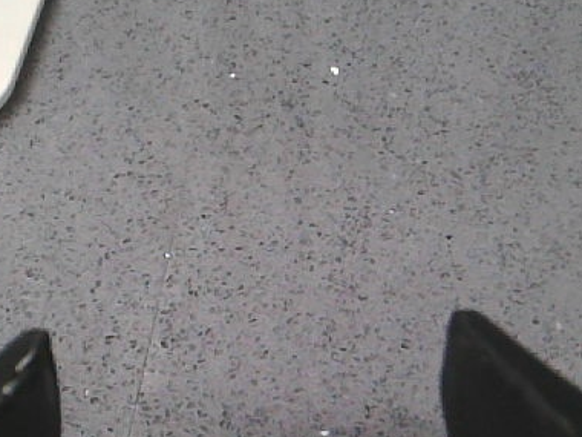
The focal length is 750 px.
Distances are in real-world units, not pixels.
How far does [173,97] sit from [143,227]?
7.4 cm

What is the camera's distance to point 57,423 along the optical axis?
0.365ft

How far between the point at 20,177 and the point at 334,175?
14.4cm

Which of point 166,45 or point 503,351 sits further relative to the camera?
point 166,45

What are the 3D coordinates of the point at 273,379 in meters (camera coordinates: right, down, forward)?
(-0.007, 0.063, 0.299)

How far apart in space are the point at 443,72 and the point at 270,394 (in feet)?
0.61

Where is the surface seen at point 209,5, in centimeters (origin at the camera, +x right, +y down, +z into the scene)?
(-4.4, -11.4, 39.8)

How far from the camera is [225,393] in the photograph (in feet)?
0.97

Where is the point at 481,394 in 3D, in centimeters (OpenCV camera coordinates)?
(2.4, 2.3, 10.1)

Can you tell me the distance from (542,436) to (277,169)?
0.27m

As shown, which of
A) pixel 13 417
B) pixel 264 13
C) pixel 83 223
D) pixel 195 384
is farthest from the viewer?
pixel 264 13

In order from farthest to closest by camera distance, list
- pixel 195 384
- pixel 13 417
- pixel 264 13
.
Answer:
pixel 264 13, pixel 195 384, pixel 13 417

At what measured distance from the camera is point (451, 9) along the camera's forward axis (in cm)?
40.6

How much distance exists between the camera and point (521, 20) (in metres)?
0.41

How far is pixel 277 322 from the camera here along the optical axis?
31.1 centimetres

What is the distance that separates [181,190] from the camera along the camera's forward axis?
339mm

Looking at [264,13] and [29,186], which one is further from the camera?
[264,13]

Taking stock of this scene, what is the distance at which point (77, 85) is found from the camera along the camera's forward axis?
36.5 centimetres

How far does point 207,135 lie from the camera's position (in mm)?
355

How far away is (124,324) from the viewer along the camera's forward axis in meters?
0.31

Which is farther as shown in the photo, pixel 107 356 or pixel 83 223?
pixel 83 223

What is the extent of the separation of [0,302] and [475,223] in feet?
0.68

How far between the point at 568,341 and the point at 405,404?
0.07 m
